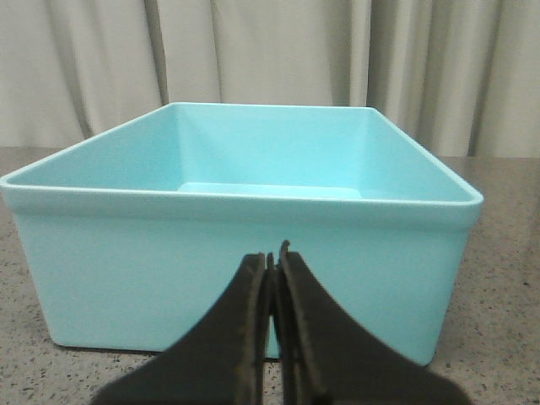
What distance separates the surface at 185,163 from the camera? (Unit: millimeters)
512mm.
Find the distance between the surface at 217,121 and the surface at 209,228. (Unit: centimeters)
31.1cm.
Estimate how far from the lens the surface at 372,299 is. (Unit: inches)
8.4in.
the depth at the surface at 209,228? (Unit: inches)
7.9in.
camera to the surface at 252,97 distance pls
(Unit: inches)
26.5in.
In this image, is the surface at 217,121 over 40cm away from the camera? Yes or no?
Yes.
